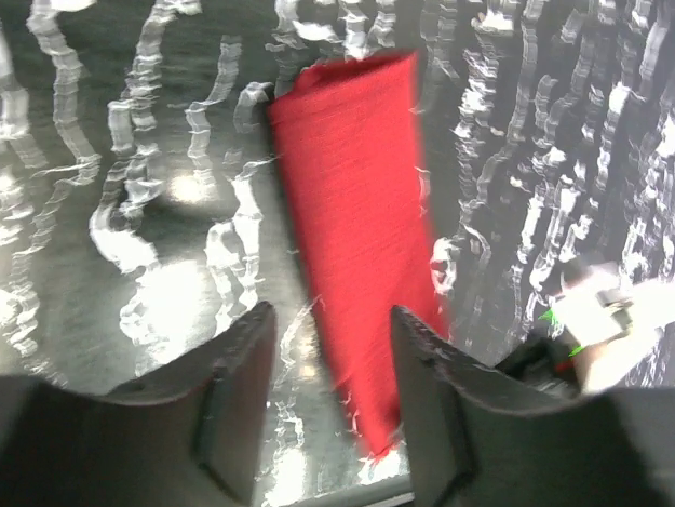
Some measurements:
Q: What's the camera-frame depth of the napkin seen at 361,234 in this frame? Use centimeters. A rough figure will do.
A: 26 centimeters.
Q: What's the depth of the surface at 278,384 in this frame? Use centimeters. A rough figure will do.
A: 27 centimeters.
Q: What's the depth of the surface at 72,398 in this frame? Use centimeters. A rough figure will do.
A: 4 centimeters.
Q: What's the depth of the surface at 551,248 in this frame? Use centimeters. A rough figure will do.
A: 39 centimeters.
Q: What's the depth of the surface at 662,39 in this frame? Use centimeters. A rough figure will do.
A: 41 centimeters.
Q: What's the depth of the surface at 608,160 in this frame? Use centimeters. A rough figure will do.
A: 41 centimeters.
